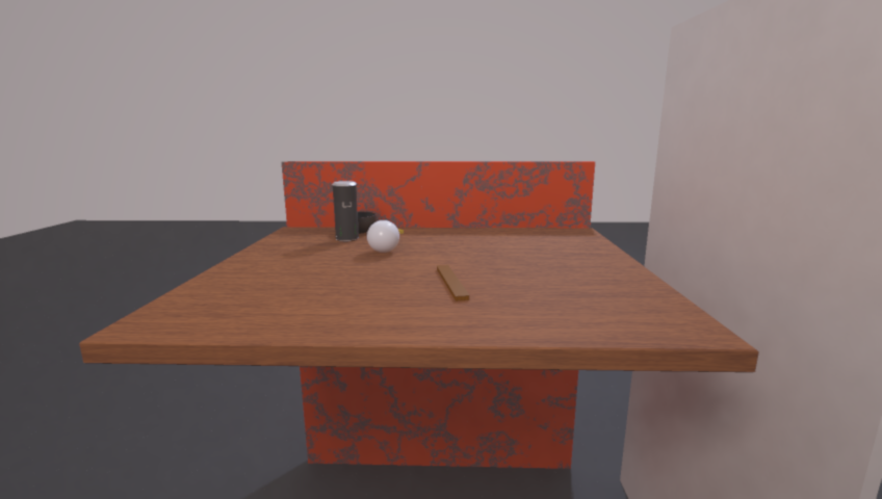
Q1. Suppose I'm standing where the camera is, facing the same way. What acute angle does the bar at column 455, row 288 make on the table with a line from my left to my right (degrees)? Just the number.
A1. 80

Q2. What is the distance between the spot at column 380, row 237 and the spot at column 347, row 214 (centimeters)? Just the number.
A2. 15.1

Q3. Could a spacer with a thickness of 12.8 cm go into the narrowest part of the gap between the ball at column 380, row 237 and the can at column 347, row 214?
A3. no

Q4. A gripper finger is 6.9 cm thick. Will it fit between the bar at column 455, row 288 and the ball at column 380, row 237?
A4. yes

